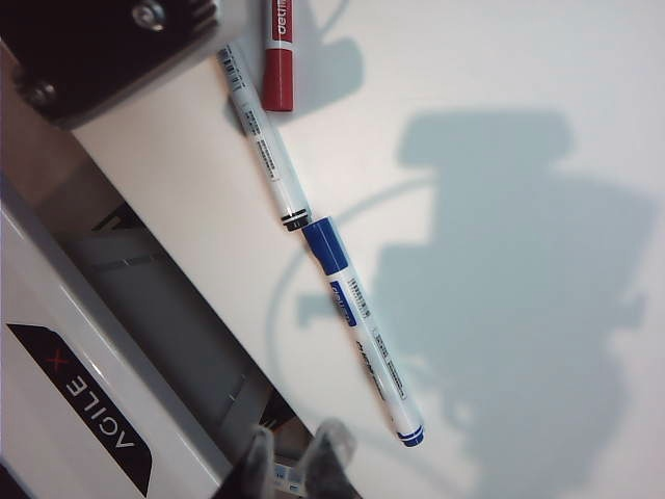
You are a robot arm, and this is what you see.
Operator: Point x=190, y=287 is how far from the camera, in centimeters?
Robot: Roughly 31.5 cm
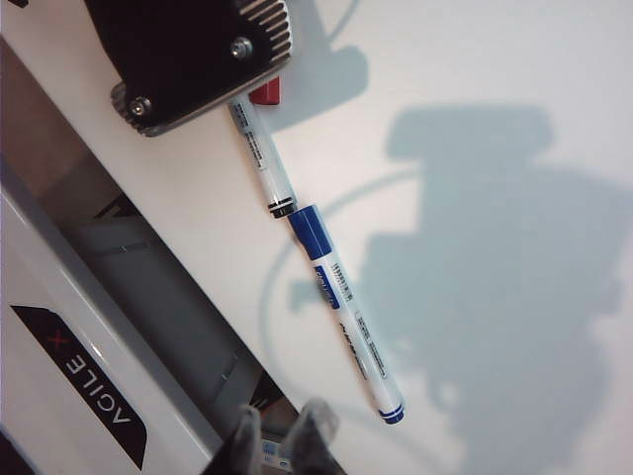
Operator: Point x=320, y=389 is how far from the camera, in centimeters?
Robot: Roughly 29.9 cm
